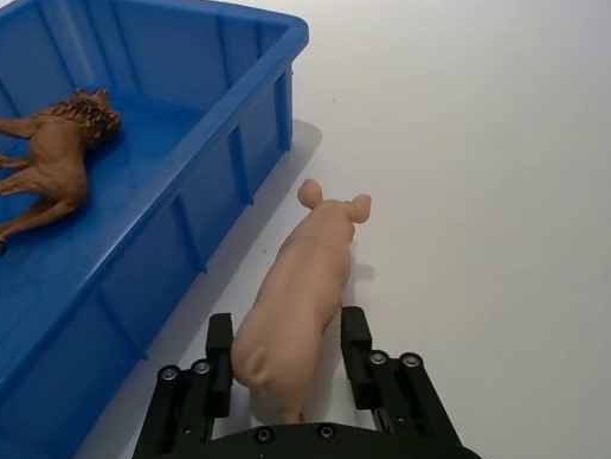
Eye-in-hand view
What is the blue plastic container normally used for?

Storing or holding items.

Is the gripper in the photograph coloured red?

No, it is black.

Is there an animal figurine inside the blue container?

Yes, a brown animal figurine lies inside the blue container.

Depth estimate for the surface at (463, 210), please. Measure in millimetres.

245

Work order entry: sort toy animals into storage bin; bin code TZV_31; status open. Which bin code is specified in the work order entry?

The bin code specified in the work order entry is TZV_31.

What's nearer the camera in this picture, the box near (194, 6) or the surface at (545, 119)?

box near (194, 6)

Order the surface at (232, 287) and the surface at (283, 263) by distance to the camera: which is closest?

surface at (283, 263)

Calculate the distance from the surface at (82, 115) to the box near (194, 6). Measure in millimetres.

87

